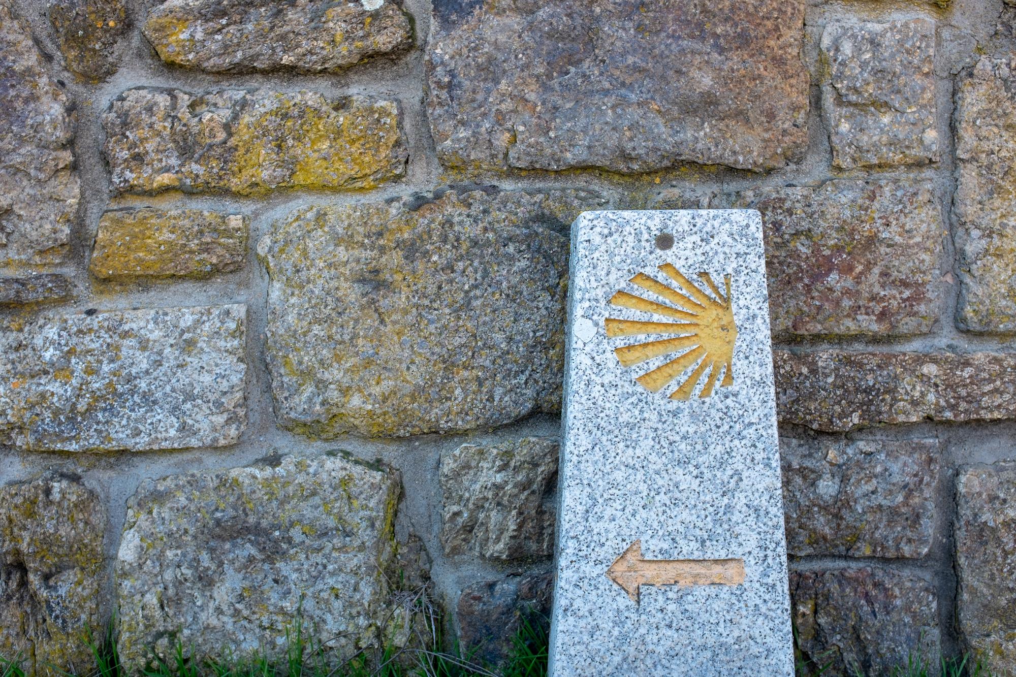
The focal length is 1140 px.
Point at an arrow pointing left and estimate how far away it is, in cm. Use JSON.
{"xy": [671, 571], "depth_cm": 153.1}
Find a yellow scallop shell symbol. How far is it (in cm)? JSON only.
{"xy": [690, 330], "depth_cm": 157.3}
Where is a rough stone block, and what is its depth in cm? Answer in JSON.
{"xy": [419, 312], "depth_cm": 172.9}
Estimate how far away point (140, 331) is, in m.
1.728
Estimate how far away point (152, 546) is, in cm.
171.7
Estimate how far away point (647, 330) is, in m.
1.569
